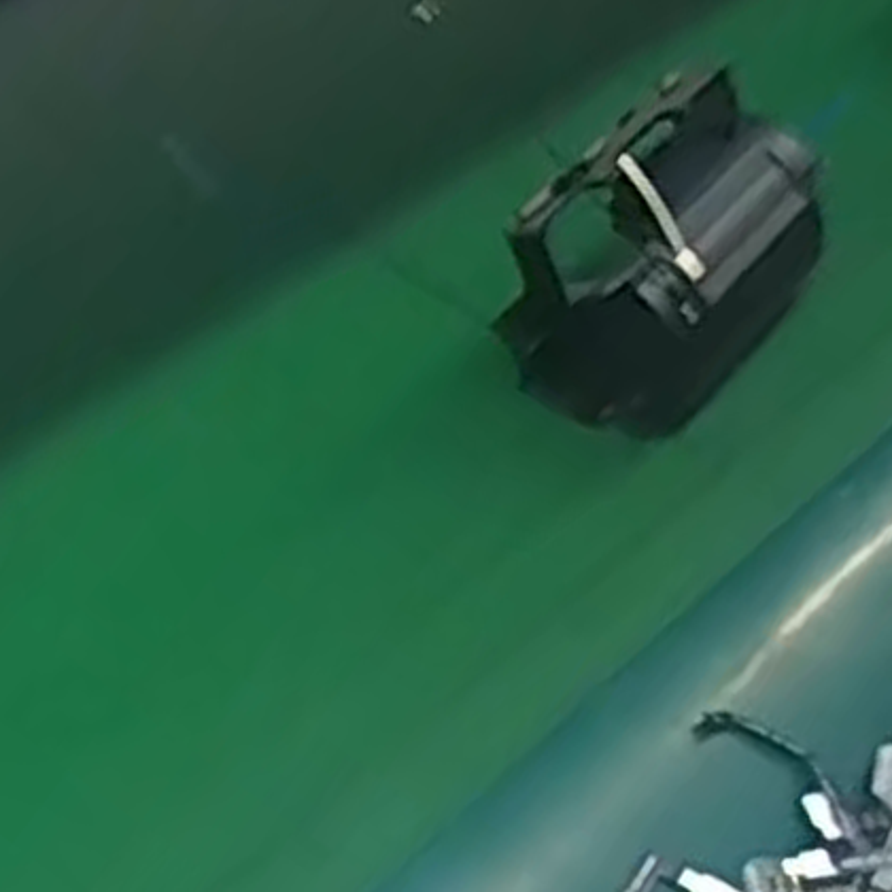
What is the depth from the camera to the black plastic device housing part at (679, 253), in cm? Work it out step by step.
Edges: (781, 127), (533, 392)
Physical size across the view ≈ 7.7 cm
Apparent size = √((781 - 533)² + (392 - 127)²) = 363 px
Focal length ≈ 1660 px
Distance from the camera = focal length × physical size / apparent size = 1660 × 7.7 / 363 = 35.2 cm
